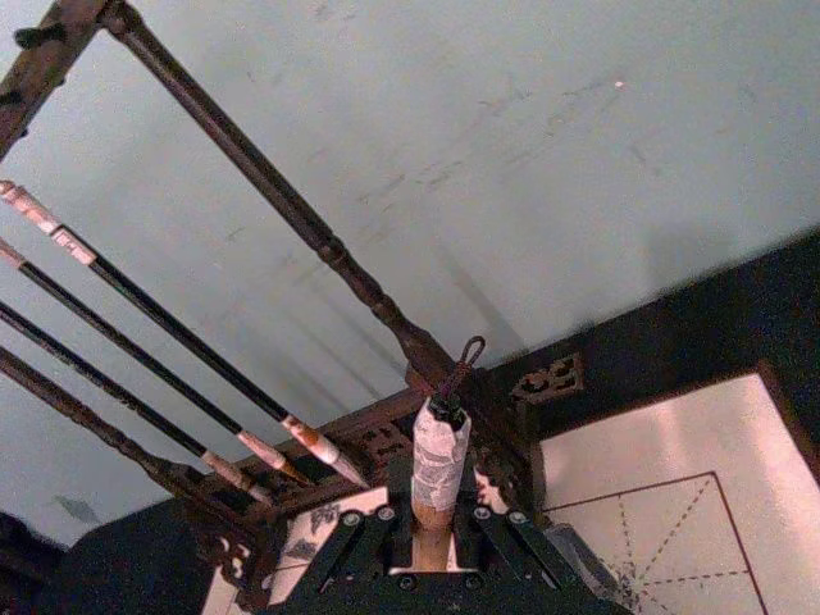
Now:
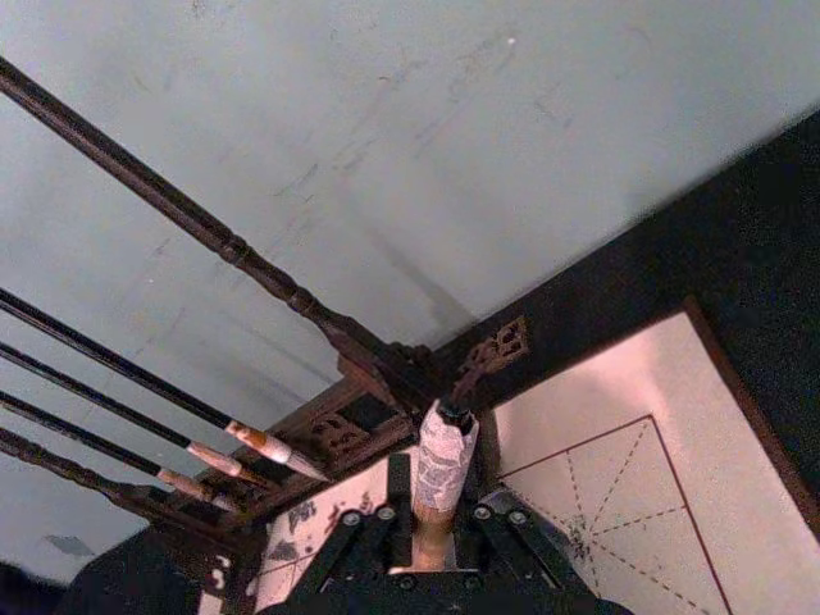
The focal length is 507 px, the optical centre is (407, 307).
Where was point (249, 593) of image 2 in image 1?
[264, 587]
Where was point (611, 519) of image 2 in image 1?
[664, 571]
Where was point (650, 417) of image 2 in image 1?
[712, 474]
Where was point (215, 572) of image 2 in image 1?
[235, 560]
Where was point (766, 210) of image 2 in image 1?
out of view
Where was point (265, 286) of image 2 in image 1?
[354, 289]
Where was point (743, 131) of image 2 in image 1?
out of view
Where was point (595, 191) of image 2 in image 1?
[672, 240]
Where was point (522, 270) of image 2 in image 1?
[583, 307]
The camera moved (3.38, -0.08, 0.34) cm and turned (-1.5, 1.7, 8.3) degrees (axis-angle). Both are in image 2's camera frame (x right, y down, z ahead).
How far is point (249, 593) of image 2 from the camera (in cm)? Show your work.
Match in image 1: (264, 587)
Lens distortion: small
Corrected for the turn = (264, 587) rotated by (1.5, -1.7, -8.3) degrees = (291, 591)
Parallax in x = 291 - 249 = 42 px
Pixels from centre = 291 - 407 = -116 px
Depth = (focal length * move right - pixels from centre * move ahead) / parallax = (507 * 3.38 - (-116) * 0.34) / 42 = (1713.66 - (-39.44)) / 42 = 1753.1 / 42 = 41.7 cm
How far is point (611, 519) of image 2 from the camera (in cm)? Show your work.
Match in image 1: (664, 571)
Lens distortion: small
Corrected for the turn = (664, 571) rotated by (1.5, -1.7, -8.3) degrees = (676, 513)
Parallax in x = 676 - 611 = 65 px
Pixels from centre = 676 - 407 = 269 px
Depth = (focal length * move right - pixels from centre * move ahead) / parallax = (507 * 3.38 - 269 * 0.34) / 65 = (1713.66 - 91.46) / 65 = 1622.2 / 65 = 25.0 cm
